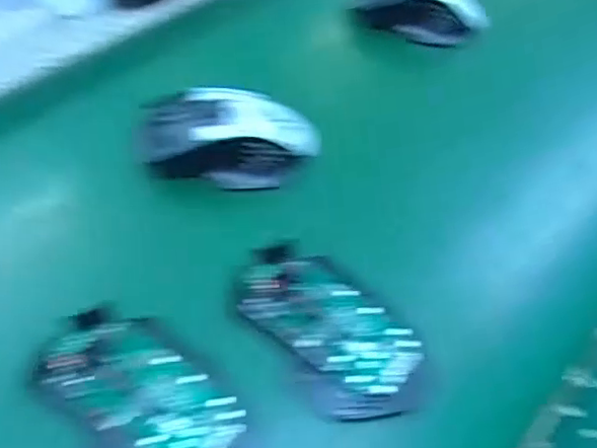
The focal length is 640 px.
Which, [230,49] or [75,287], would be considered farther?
[230,49]

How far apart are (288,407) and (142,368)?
0.255ft

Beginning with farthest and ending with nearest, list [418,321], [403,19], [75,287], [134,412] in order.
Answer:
[418,321], [403,19], [75,287], [134,412]

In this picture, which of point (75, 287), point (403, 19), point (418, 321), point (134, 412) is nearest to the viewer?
point (134, 412)

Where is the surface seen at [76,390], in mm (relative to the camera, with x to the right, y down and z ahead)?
(-111, 83, 321)

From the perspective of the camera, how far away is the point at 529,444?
326 mm

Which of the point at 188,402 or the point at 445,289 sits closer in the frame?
the point at 188,402

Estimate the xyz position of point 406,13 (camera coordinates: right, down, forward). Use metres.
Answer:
(0.090, -0.175, 0.529)

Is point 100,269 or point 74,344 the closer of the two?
point 74,344

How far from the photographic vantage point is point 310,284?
36.3 cm

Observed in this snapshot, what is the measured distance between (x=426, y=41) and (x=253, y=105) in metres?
0.202

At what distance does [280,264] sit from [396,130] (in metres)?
0.352

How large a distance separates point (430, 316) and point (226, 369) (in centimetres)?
38.1

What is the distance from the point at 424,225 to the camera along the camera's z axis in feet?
2.269

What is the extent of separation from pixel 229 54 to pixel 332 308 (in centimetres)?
28.3

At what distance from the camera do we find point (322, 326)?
349 mm

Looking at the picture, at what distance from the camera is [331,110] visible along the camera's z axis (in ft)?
2.126

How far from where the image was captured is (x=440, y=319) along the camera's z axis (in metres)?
0.671

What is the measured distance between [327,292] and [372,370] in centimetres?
5.0

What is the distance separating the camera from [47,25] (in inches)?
19.75

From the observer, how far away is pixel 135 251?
1.625 feet

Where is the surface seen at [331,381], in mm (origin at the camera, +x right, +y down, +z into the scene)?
(18, 83, 337)

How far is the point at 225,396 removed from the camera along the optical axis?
1.054 feet
